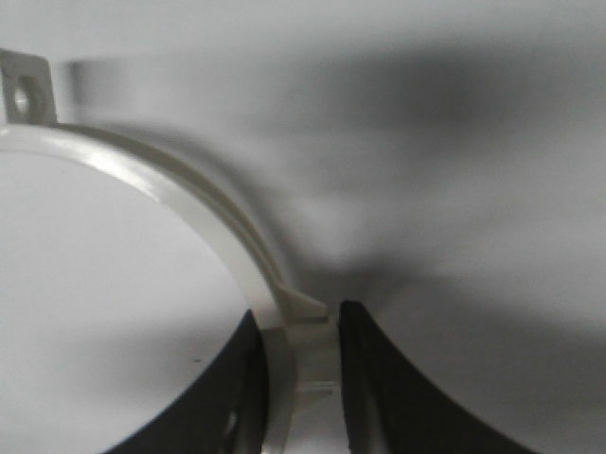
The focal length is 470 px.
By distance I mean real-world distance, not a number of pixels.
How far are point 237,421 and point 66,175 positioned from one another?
92 mm

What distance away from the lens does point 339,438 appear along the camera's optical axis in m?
0.077

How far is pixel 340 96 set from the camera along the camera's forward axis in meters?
0.123

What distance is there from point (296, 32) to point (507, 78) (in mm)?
55

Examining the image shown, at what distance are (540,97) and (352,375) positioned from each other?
88mm

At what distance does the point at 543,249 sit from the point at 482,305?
22mm

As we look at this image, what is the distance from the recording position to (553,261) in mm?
127

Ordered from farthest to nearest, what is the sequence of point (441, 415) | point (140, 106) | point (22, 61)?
point (140, 106) → point (22, 61) → point (441, 415)

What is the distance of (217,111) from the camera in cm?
12.5

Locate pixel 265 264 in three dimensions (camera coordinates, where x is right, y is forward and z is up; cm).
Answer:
(-0.8, 10.9, -1.1)

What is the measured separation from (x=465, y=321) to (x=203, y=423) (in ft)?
0.286

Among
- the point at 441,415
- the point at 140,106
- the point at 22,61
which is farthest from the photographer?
the point at 140,106

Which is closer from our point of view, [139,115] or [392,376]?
[392,376]

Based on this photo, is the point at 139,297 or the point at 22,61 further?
the point at 139,297

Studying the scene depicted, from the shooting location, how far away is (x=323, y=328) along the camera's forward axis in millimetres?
110

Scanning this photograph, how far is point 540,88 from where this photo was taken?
0.394ft

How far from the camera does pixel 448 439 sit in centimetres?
6.2

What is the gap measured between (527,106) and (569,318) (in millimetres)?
59

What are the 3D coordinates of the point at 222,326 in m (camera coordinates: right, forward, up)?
(-0.023, 0.136, -0.032)

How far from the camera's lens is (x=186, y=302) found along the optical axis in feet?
0.445

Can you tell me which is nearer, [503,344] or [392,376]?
[392,376]

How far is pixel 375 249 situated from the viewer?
129mm

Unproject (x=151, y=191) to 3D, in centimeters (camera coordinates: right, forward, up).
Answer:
(-3.2, 10.1, 0.5)
